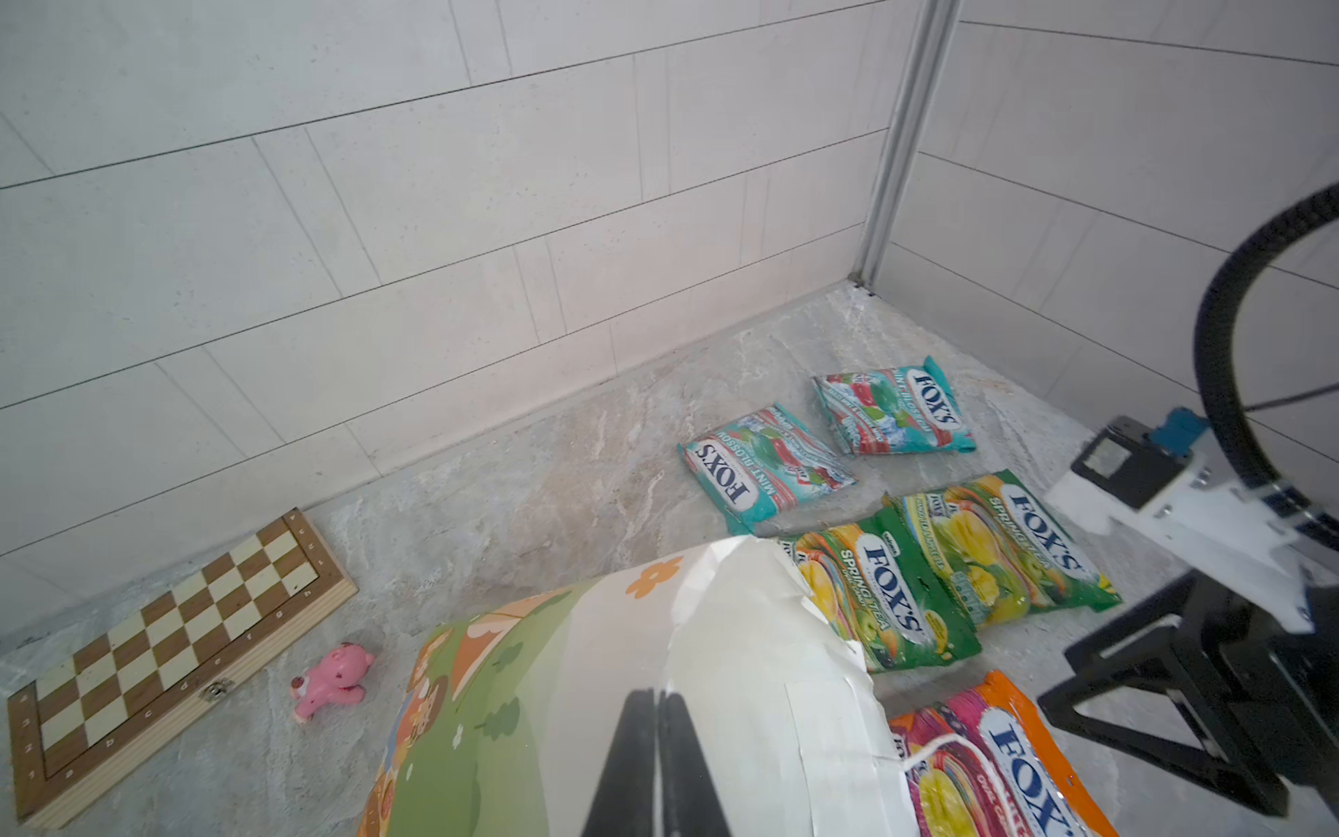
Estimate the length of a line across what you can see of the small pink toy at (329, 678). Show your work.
Real size ≈ 4.0 cm
Endpoints: (318, 662), (346, 704)
Apparent size = √((346 − 318)² + (704 − 662)²) = 50 px
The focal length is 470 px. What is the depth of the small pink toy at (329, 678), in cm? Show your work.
Distance from the camera = focal length × real size / apparent size = 470 × 4.0 / 50 = 37.6 cm
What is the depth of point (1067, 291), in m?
0.569
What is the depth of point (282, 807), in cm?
35.4
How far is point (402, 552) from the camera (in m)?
0.492
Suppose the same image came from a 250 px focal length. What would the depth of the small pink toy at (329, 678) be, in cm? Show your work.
Distance from the camera = focal length × real size / apparent size = 250 × 4.0 / 50 = 20.0 cm
